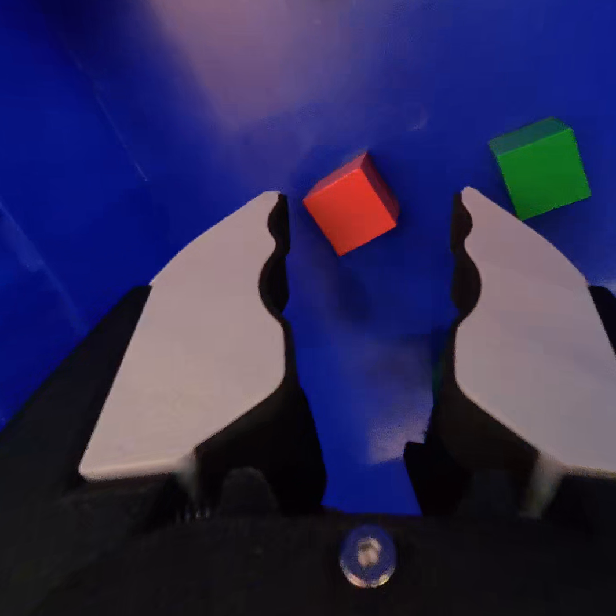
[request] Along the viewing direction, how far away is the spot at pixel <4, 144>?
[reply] That's 12.4 centimetres.
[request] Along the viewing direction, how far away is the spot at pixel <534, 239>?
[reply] That's 9.6 centimetres.
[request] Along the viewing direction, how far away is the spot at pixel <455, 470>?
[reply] That's 19.7 centimetres.
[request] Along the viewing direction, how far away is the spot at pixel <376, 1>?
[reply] That's 11.6 centimetres.
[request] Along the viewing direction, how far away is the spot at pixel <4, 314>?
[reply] That's 12.0 centimetres.
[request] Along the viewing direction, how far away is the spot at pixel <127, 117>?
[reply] That's 15.2 centimetres.
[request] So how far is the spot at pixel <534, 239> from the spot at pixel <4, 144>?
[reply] Just about 13.2 centimetres.
